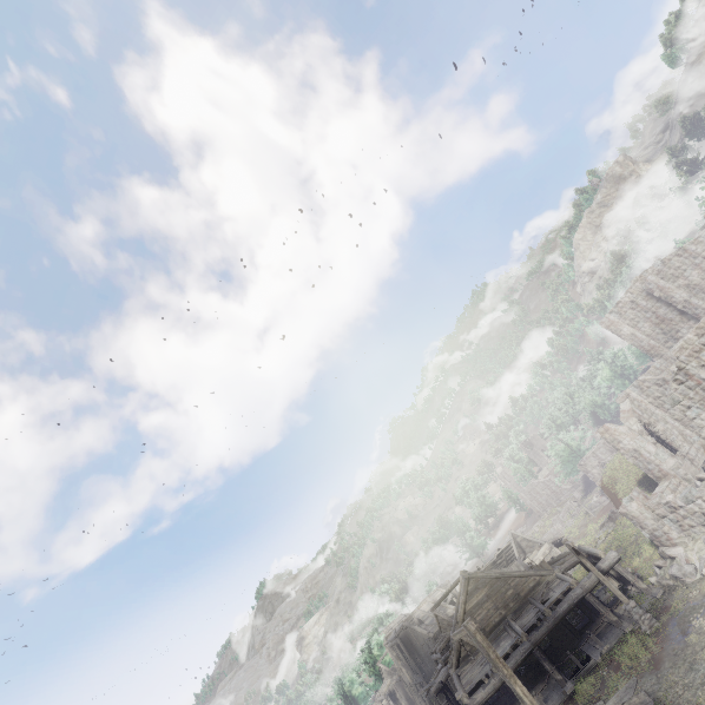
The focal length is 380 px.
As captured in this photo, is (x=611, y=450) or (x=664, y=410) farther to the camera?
(x=611, y=450)

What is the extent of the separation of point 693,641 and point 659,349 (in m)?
28.1

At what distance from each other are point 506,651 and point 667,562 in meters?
10.2

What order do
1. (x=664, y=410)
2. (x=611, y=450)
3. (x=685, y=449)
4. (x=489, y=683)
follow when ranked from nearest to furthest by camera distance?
(x=489, y=683) → (x=685, y=449) → (x=664, y=410) → (x=611, y=450)

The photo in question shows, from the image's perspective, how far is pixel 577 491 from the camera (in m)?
71.1

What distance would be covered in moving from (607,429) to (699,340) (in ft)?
35.4

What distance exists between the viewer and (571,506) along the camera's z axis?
68530 millimetres

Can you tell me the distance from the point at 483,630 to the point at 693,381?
1832cm

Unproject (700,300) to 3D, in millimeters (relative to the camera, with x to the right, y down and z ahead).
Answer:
(29612, -4423, 32482)

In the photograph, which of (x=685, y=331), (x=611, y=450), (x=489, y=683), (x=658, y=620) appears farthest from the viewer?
(x=611, y=450)

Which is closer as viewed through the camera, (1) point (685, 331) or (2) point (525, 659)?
(2) point (525, 659)

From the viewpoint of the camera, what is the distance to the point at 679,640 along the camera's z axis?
628 inches

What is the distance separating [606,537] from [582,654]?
51.6ft

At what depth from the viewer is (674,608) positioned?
59.4 feet

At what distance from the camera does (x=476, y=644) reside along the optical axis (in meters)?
11.8

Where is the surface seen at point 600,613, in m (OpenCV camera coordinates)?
(13.49, 14.19, 20.61)

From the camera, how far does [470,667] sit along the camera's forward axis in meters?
21.8

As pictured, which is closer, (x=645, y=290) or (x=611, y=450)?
(x=645, y=290)

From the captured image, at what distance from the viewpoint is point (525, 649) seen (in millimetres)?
20307

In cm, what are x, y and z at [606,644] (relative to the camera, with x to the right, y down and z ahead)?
(1308, 1502, 1952)

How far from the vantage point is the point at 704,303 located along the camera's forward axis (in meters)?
32.1

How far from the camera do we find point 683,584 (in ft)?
63.4

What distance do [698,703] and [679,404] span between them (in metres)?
12.0
